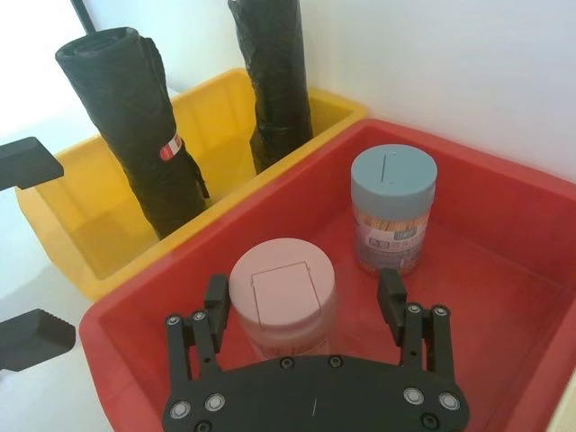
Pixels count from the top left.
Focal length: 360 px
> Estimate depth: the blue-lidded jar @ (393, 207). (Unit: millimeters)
Approx. 199 mm
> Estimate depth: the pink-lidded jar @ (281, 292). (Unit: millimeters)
Approx. 159 mm
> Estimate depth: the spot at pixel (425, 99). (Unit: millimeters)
Approx. 260 mm
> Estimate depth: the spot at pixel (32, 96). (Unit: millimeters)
Approx. 654 mm
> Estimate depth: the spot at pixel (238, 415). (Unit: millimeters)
Approx. 104 mm
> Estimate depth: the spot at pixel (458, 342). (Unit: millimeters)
Approx. 212 mm
